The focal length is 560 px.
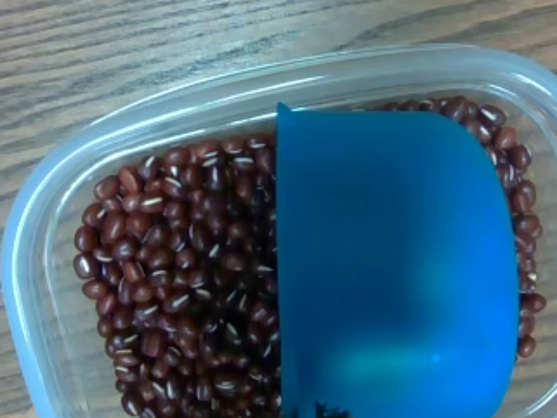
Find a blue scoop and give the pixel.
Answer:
[399, 278]

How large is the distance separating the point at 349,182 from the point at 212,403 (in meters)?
0.09

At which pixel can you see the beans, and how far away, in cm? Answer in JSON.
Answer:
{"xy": [174, 293], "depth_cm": 16.0}

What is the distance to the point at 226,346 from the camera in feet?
0.53

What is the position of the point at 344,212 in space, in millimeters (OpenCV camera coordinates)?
(13, 1, 107)

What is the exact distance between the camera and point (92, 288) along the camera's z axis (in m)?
0.16

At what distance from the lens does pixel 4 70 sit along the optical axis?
206mm

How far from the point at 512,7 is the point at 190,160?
0.14 m

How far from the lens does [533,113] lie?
147 millimetres

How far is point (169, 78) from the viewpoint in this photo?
0.680ft

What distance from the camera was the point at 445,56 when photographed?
14.2 cm

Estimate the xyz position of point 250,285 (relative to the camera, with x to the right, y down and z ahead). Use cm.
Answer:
(-0.8, 2.2, 16.2)

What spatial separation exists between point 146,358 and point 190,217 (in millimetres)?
45

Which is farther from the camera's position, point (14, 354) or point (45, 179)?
point (14, 354)

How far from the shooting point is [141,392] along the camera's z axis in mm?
168

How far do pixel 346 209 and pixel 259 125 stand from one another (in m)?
0.06

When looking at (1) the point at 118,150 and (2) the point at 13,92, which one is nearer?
(1) the point at 118,150

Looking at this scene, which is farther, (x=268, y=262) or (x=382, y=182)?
(x=268, y=262)

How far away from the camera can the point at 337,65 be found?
0.14 meters
